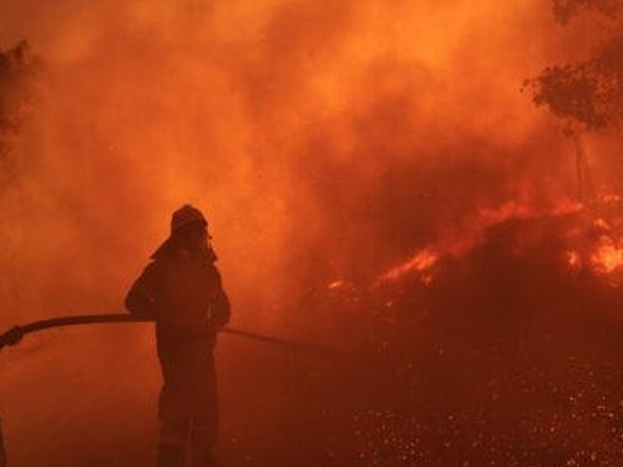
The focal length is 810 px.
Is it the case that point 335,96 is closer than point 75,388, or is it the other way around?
point 75,388

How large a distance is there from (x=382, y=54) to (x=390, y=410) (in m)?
13.9

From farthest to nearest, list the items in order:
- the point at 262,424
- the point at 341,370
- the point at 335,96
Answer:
the point at 335,96, the point at 341,370, the point at 262,424

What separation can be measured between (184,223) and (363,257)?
938 cm

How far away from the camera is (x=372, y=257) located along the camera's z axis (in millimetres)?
15645

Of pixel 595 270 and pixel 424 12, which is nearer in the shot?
pixel 595 270

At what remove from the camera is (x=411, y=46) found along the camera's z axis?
20.8 meters

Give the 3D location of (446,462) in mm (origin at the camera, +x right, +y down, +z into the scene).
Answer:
(1090, 1882, 6703)

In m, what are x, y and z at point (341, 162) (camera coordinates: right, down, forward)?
(0.66, -1.62, 18.86)

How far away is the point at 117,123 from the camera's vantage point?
24.6 m

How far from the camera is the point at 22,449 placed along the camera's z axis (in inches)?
338

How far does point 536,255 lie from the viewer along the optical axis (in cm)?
1223

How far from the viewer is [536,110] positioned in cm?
2141

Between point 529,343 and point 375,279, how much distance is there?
472 cm

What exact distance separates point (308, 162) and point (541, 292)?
924 cm

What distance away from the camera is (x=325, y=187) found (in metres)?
18.5

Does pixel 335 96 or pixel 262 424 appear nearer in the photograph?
pixel 262 424

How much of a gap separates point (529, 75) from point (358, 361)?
13609mm

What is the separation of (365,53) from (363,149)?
3.18m

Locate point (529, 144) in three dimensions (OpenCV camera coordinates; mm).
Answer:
(5239, -2161, 20451)

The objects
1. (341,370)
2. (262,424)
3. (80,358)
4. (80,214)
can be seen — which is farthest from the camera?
(80,214)

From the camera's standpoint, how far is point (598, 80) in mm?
17254

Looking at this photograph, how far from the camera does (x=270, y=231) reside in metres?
19.2
